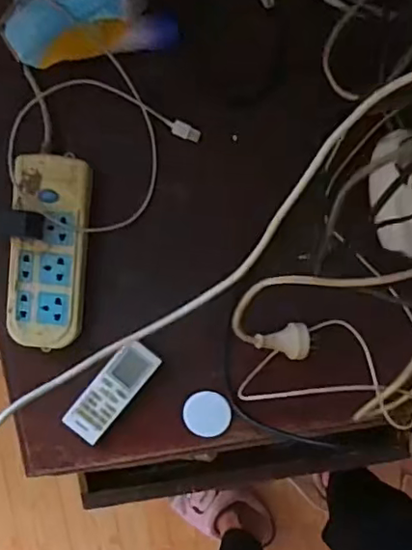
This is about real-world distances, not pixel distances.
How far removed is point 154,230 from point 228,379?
182mm

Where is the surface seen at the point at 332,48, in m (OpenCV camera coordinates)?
(0.126, -0.225, 0.610)

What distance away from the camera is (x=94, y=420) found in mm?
625

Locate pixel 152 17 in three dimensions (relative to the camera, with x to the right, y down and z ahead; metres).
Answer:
(-0.054, -0.256, 0.608)

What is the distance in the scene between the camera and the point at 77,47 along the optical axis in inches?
23.26

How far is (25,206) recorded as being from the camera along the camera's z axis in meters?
0.608

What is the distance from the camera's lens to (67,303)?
61.1cm

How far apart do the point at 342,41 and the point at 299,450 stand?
1.529 ft

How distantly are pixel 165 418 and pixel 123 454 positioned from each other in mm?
63

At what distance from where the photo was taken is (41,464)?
2.122ft

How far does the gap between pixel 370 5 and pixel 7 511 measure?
42.79 inches

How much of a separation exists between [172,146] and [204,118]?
0.147 feet

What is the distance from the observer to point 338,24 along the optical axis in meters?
0.612

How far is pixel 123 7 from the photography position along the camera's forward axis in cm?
57.3

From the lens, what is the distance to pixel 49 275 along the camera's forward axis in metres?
0.614

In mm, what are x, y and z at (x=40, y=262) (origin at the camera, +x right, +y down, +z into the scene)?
(-174, -12, 611)

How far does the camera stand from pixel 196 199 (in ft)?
2.103

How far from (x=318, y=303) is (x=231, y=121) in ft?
0.726
